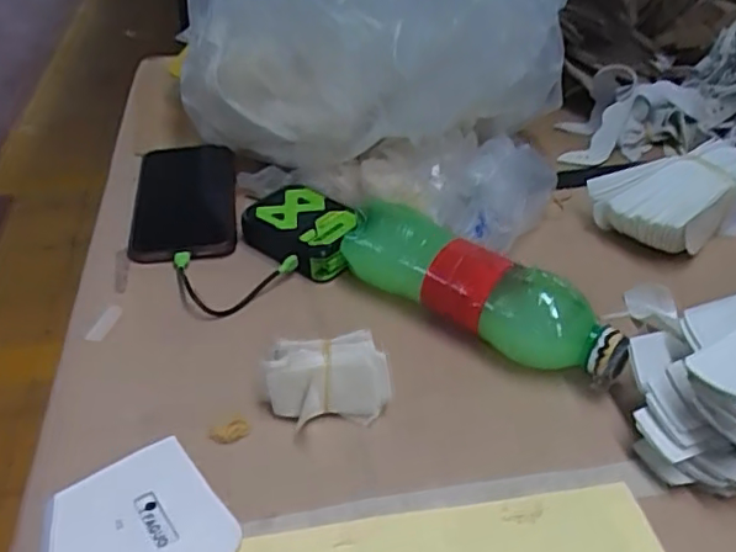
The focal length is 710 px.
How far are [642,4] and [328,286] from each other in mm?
486

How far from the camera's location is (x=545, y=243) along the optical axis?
561mm

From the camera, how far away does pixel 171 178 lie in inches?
25.44

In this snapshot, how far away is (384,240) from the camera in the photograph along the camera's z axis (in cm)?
49.0

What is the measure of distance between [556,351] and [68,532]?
0.29 metres

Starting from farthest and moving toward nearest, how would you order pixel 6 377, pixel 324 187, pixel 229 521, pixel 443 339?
pixel 6 377 > pixel 324 187 > pixel 443 339 > pixel 229 521

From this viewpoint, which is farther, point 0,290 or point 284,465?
point 0,290

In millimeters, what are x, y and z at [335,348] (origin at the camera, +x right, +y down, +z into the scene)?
(-18, 42, 410)

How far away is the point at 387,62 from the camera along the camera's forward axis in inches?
19.19

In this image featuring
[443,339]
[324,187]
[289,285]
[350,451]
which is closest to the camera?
[350,451]

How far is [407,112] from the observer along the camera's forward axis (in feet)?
1.73

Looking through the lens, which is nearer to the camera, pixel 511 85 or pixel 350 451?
pixel 350 451

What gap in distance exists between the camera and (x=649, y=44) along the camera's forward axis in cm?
74.4

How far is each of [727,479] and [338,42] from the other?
369mm

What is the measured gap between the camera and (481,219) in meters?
0.52

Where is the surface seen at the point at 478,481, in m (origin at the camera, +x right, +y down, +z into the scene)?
(0.060, 0.111, 0.381)

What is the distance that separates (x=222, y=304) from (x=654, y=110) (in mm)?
437

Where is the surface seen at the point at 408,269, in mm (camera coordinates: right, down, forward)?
(27, -5, 473)

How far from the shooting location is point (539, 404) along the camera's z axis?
0.42 metres

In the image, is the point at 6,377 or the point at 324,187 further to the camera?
the point at 6,377

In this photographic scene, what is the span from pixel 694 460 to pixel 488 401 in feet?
0.38

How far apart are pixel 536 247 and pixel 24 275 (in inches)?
52.56

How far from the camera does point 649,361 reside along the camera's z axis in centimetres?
39.5
